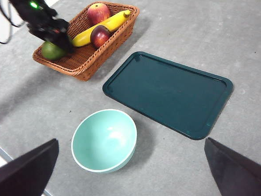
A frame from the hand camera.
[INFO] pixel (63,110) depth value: 484 mm
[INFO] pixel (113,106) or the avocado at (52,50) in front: pixel (113,106)
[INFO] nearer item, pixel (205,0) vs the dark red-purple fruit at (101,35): the dark red-purple fruit at (101,35)
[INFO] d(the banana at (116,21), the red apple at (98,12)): 70 mm
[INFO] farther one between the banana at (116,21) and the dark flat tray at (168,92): the banana
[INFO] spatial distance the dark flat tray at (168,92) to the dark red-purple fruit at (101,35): 243 mm
